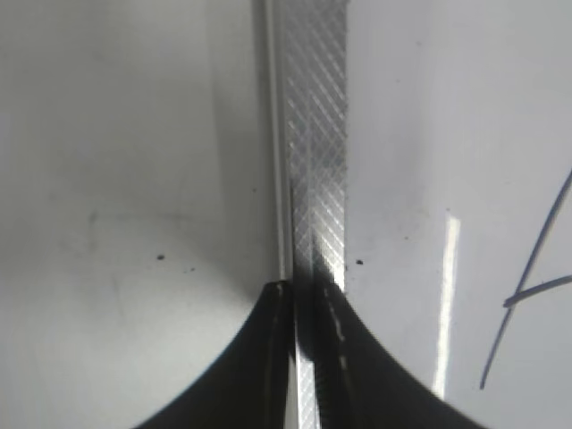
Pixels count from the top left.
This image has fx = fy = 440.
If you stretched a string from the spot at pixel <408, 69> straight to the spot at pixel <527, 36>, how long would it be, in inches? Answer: 1.3 inches
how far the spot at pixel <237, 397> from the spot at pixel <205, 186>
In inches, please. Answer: 2.2 inches
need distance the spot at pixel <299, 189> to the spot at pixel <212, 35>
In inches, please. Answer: 1.6 inches
